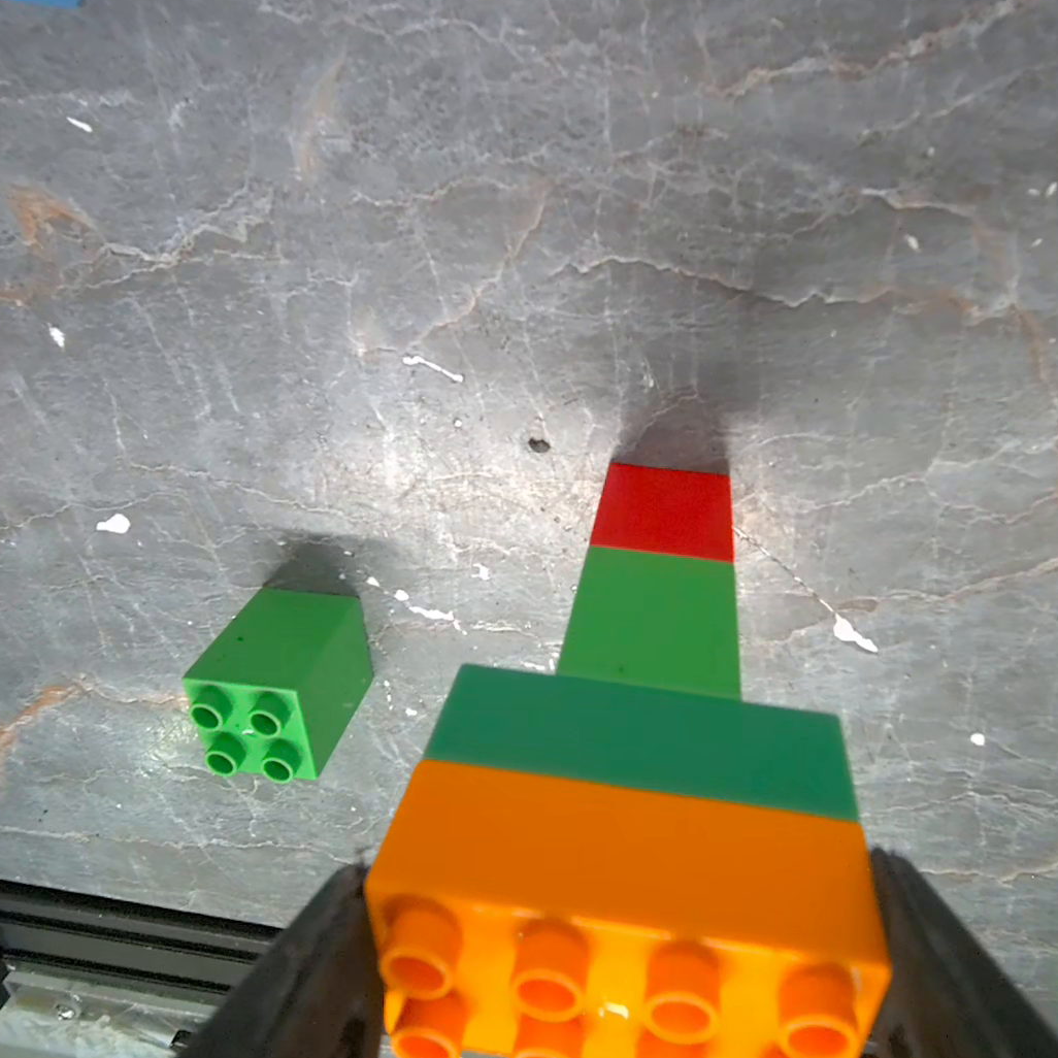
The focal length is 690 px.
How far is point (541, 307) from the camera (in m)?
0.166
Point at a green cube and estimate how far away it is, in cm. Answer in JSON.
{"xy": [282, 684], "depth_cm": 18.1}
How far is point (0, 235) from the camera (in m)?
0.171
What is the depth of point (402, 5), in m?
0.141
